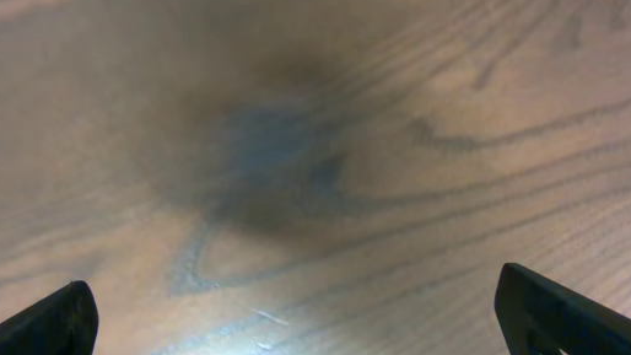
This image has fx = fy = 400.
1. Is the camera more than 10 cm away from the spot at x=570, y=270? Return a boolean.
True
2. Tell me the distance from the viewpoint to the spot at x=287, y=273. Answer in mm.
About 234 mm.
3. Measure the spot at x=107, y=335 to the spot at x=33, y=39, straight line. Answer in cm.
About 20.3 cm.
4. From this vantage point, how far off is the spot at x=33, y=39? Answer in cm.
About 25.6 cm.
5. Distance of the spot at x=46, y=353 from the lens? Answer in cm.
About 7.5 cm.
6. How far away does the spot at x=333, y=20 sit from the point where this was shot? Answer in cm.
About 27.1 cm.
